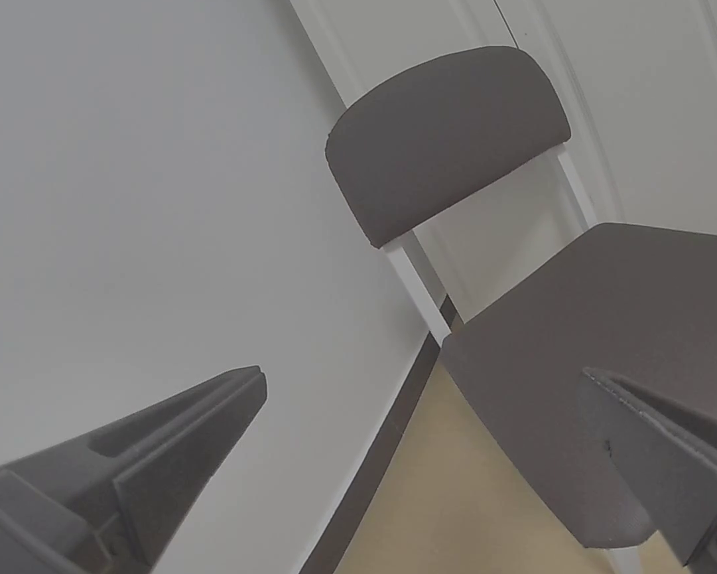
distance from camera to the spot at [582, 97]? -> approx. 460 mm
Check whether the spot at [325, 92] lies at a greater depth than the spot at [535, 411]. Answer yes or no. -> yes
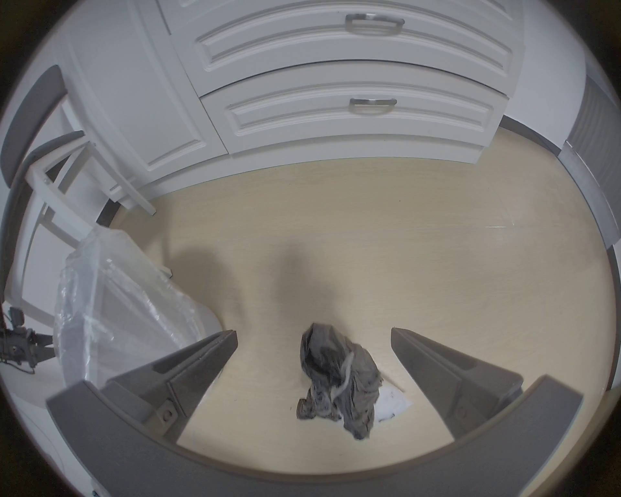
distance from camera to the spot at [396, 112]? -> approx. 306 mm
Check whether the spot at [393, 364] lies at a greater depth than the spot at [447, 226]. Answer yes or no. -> no
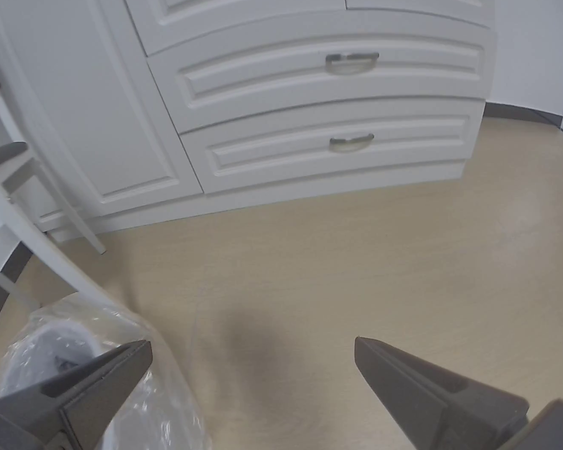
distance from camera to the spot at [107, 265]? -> approx. 550 mm
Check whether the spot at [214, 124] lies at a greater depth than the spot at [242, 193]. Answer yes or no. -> no
